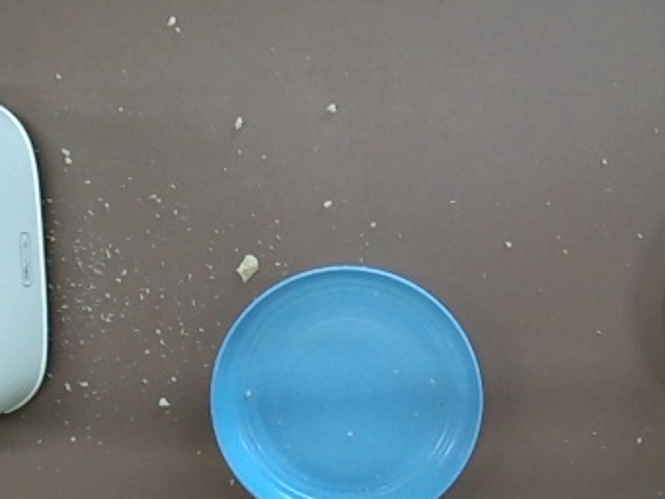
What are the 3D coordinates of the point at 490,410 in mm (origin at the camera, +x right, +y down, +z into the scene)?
(120, 123, 563)

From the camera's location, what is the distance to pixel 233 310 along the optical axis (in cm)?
57.1

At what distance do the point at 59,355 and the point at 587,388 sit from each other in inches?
15.84

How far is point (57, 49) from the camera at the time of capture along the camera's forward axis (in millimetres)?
571

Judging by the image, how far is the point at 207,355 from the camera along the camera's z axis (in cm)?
57.2

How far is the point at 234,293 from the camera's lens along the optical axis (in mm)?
570

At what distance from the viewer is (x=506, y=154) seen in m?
0.559

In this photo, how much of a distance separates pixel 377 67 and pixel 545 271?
19.5 centimetres

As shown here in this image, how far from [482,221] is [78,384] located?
0.329 m

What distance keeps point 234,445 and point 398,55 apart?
1.019ft

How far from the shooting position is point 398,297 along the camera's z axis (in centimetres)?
55.0

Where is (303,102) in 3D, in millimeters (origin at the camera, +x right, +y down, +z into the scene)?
(-21, -106, 564)

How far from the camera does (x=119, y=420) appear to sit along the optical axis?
0.576 meters

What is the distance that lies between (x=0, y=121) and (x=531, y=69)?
0.374 meters

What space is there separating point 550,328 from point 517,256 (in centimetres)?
6.0

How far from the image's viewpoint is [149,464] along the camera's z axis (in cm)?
57.6

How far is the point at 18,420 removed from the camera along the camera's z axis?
22.83 inches

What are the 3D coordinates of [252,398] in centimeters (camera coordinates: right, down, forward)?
(-6.0, 11.3, 56.5)
